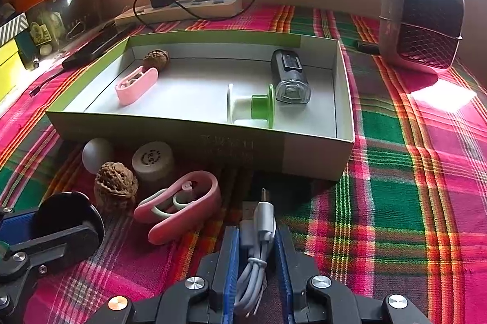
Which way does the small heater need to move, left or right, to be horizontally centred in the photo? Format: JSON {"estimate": "left"}
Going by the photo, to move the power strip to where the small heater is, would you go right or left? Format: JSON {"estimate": "right"}
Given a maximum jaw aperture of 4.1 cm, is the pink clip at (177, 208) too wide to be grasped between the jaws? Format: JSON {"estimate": false}
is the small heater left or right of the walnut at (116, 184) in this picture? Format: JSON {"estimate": "right"}
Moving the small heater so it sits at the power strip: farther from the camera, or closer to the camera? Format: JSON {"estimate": "farther"}
